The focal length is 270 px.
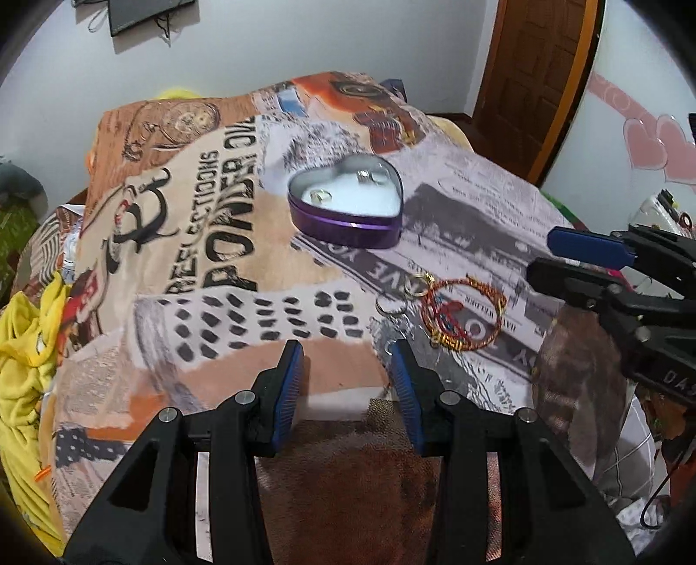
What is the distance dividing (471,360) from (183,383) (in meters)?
0.166

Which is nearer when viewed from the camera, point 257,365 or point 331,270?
point 257,365

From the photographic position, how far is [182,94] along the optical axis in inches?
33.12

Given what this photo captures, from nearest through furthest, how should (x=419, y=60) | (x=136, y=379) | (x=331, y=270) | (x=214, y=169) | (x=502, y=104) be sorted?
(x=136, y=379) → (x=331, y=270) → (x=214, y=169) → (x=419, y=60) → (x=502, y=104)

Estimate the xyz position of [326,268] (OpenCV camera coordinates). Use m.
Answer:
(-0.017, -0.008, 0.200)

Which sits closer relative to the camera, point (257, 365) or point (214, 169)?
point (257, 365)

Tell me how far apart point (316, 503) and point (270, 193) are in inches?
9.51

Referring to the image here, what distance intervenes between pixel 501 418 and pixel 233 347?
13.5 centimetres

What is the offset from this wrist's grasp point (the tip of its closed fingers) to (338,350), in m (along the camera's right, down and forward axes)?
(-0.006, 0.006, 0.021)

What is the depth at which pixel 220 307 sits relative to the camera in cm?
15.1

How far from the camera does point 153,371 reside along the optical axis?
0.106 m

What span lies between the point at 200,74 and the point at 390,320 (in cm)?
136.8

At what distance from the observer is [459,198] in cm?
24.9

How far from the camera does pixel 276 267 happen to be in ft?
0.644

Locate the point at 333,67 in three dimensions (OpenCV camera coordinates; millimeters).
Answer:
(-80, -1149, 1110)

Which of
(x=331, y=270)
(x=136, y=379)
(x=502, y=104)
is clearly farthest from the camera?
(x=502, y=104)

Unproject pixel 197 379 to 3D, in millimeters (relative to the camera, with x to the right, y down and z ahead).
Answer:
(-77, 51, 115)

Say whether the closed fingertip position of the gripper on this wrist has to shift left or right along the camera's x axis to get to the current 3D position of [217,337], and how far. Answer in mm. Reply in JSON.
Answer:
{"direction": "left", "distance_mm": 76}

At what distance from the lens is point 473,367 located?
0.147m

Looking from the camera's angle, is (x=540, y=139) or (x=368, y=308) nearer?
(x=368, y=308)

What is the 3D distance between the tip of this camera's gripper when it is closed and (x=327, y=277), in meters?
0.075

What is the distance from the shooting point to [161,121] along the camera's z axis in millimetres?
365

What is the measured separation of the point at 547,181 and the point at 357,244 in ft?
4.075

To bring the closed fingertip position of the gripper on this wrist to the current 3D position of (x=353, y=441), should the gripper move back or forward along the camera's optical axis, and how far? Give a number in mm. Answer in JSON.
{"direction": "back", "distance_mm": 26}

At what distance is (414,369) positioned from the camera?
0.091m

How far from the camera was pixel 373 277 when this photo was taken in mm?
196

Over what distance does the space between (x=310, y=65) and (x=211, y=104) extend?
98.1 centimetres
